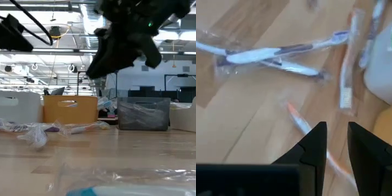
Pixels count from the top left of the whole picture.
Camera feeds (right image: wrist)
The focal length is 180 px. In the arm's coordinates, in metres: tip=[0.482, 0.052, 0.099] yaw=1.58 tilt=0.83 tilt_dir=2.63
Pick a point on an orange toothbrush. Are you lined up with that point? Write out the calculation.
Orange toothbrush: pixel (301, 122)
Spot straight below the gripper: (284, 142)
Gap right in the image ≈ 0.018 m
Gap up in the image ≈ 0.023 m
Image right, in the arm's axes = (cos(yaw), sin(yaw)) = (cos(1.58), sin(1.58)) = (-0.009, 1.000)
Image up, in the arm's axes = (-sin(yaw), cos(yaw)) = (-1.000, -0.009)
Move = gap right × image right + gap up × image up = 0.018 × (-0.009, 1.000) + 0.023 × (-1.000, -0.009) = (-0.023, 0.018) m
New position = tip + move = (0.482, 0.052) + (-0.023, 0.018) = (0.459, 0.070) m
Distance to move = √((-0.023)² + 0.018²) = 0.029 m
Lined up (within 0.02 m)? 0.029 ≥ 0.02, so no
